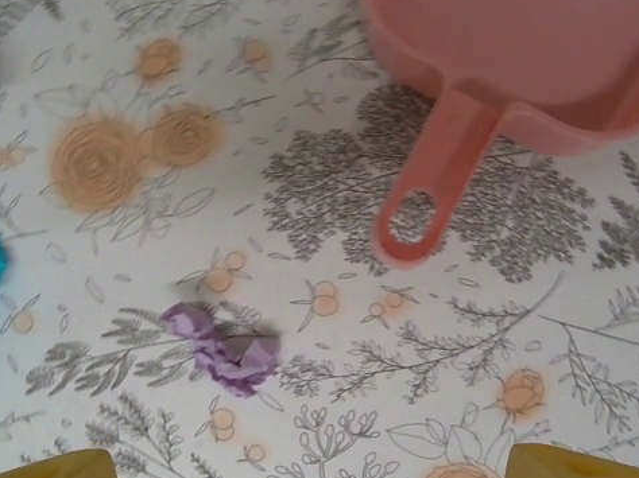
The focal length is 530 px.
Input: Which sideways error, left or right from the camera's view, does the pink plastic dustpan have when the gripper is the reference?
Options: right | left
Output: right
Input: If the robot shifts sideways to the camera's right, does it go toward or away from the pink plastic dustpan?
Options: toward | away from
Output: toward
